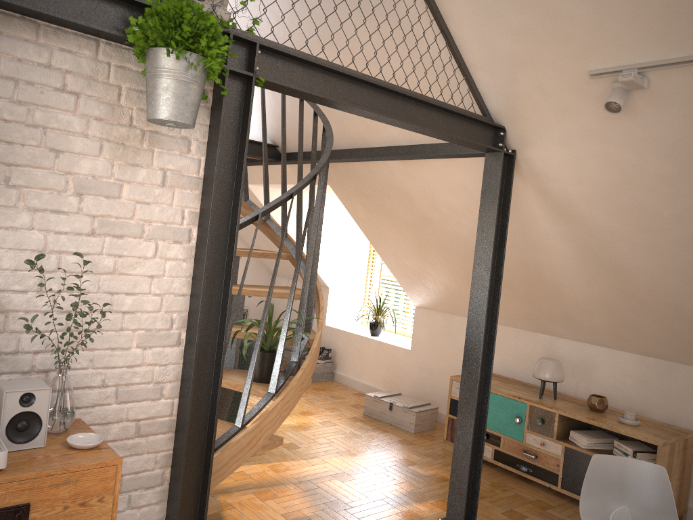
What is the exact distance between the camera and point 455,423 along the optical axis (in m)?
5.12

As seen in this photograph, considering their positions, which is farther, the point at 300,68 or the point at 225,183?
the point at 300,68

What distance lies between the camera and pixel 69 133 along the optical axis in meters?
2.14

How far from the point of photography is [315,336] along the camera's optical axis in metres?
3.47

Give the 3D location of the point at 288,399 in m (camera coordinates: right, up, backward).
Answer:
(-0.30, -0.85, -3.09)

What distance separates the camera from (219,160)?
248cm

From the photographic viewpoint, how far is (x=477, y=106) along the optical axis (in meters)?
3.66

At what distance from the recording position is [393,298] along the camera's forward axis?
24.3 ft

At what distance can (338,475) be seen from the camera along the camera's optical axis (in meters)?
4.36

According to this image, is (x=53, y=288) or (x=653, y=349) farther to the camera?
(x=653, y=349)

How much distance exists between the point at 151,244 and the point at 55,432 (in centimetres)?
75

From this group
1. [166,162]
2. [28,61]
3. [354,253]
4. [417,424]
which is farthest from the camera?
[354,253]

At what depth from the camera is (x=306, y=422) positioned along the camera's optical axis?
18.1ft

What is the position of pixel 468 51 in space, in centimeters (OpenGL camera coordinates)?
(69, 103, -338)

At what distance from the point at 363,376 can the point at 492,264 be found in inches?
138

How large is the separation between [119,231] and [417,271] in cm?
381

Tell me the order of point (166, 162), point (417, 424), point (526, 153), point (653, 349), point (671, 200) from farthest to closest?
point (417, 424) → point (653, 349) → point (526, 153) → point (671, 200) → point (166, 162)

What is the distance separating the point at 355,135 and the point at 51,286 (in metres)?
2.92

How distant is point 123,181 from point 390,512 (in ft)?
9.13

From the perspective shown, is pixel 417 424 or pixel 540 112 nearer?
pixel 540 112

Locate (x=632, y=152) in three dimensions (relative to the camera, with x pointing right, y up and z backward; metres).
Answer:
(1.54, 0.44, -3.23)

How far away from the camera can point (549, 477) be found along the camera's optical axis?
443 cm

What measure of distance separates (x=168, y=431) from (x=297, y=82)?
62.8 inches
